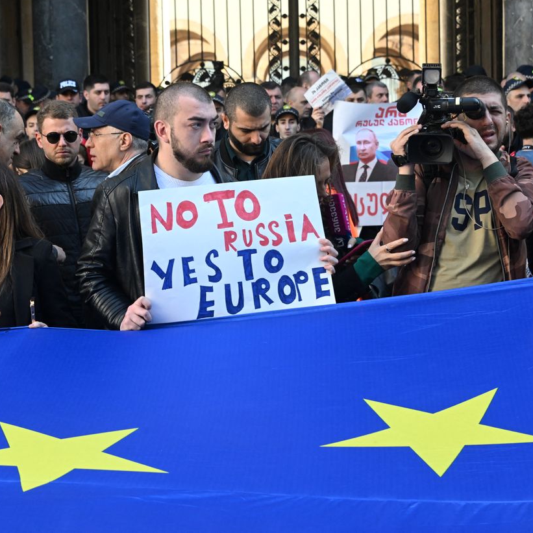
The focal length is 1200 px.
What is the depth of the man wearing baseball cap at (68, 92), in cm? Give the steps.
Opposite edges: (68, 78), (68, 102)
True size ~ 25.0 cm
Size in the image = 102 - 78 = 24 px
Depth = focal length * true size / size in the image = 1200 * 25.0 / 24 = 1250.0 cm
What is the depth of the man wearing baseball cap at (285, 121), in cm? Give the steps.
Opposite edges: (284, 105), (284, 139)
True size ~ 28.2 cm
Size in the image = 139 - 105 = 34 px
Depth = focal length * true size / size in the image = 1200 * 28.2 / 34 = 995.3 cm
